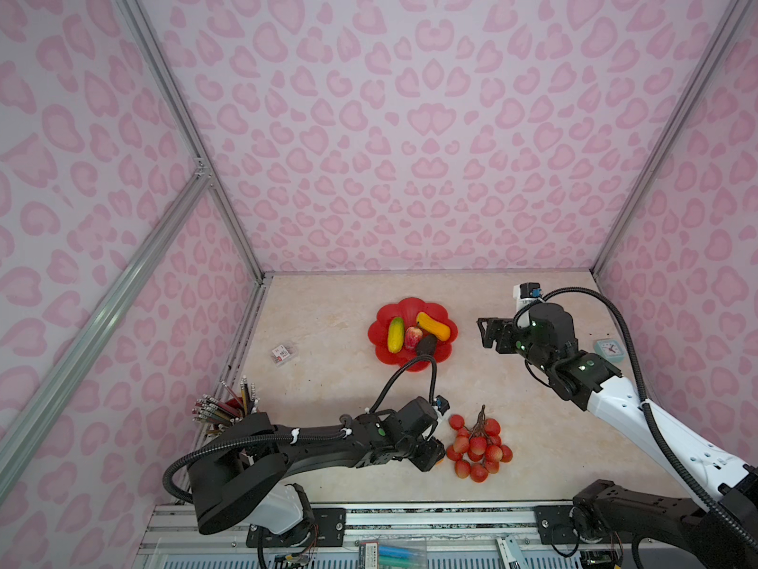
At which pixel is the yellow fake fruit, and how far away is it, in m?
(442, 332), 1.021 m
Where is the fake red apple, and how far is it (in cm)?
(412, 335), 101.6 cm
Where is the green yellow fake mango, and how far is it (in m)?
(395, 332), 1.018 m
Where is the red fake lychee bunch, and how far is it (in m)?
(477, 451), 0.796 m
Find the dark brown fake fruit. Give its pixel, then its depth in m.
(426, 345), 0.992 m
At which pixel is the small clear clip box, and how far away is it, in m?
(280, 354), 0.995 m
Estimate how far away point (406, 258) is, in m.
1.229
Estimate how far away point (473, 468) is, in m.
0.802
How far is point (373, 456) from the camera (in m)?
0.613
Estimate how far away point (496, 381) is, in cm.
96.8
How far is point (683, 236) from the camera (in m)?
0.895
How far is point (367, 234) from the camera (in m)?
1.154
